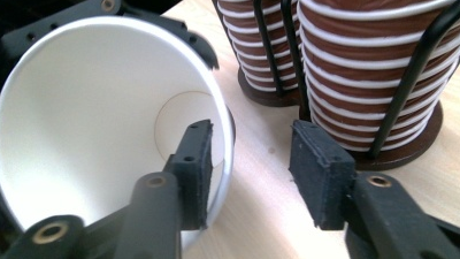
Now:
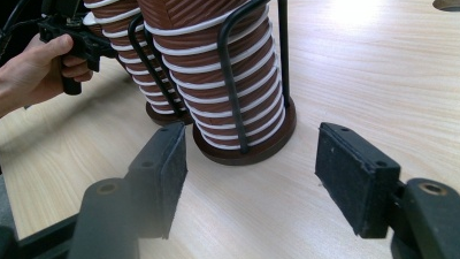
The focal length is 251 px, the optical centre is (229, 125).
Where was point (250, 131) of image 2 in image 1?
[391, 136]
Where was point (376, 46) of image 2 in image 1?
out of view
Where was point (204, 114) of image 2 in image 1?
[337, 111]
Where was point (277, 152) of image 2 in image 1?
[410, 162]
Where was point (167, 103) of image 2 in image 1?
[271, 80]
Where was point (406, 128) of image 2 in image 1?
out of view
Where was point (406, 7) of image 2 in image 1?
out of view
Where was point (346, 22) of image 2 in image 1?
out of view
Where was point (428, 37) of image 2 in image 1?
out of view
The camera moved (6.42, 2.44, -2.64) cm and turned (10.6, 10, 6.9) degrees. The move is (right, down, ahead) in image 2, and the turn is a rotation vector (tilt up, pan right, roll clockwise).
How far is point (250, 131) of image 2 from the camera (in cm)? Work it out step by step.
Match in image 1: (391, 136)
Lens distortion: small
With the camera's turn undone = (391, 136) rotated by (-10.6, -10, -6.9) degrees = (340, 164)
Disparity in x = 340 - 250 = 90 px
Pixels from centre = 340 - 229 = 111 px
Depth = (focal length * move right - pixels from centre * move ahead) / disparity = (251 * 6.42 - 111 * (-2.64)) / 90 = (1611.42 - (-293.04)) / 90 = 1904.46 / 90 = 21.2 cm
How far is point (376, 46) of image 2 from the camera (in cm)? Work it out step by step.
Match in image 1: out of view, so can't triangulate
Estimated depth: about 29.1 cm
